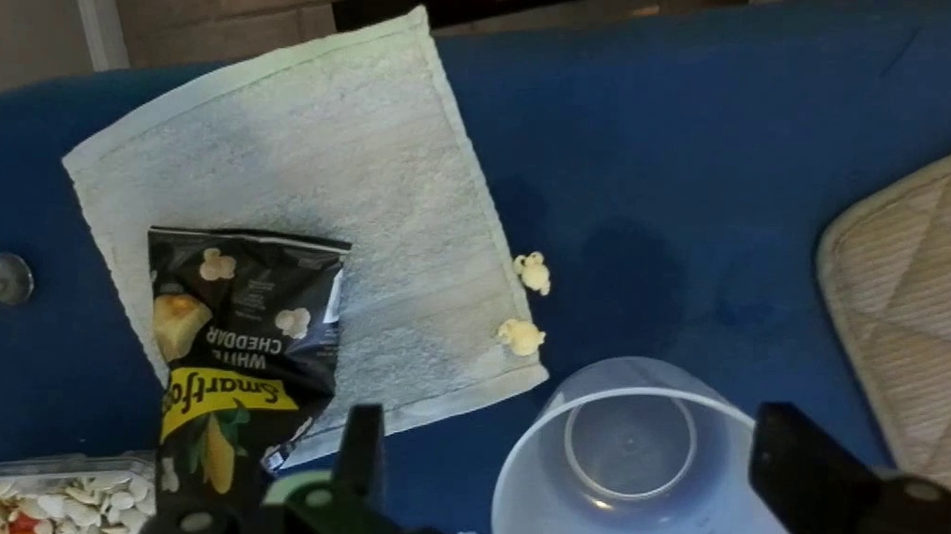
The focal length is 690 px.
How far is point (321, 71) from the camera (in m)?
0.369
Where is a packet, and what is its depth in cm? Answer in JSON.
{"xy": [248, 282], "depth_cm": 38.3}
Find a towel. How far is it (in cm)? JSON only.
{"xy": [307, 143], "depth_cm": 38.4}
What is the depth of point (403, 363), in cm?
41.0
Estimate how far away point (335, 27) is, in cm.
130.0
